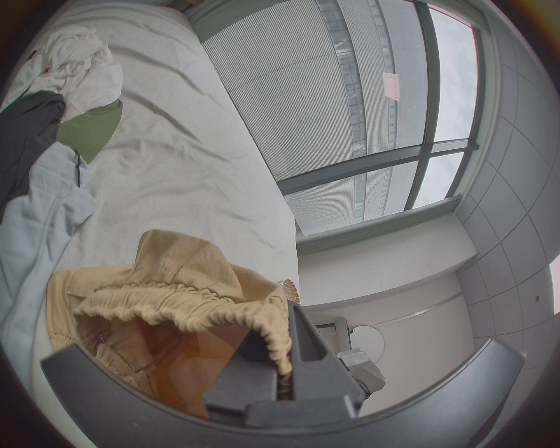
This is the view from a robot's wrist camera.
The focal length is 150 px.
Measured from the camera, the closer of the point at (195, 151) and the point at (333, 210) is the point at (195, 151).
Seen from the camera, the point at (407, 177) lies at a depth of 136 centimeters.
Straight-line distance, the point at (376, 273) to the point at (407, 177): 122 centimeters.
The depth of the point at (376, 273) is 166 centimeters.
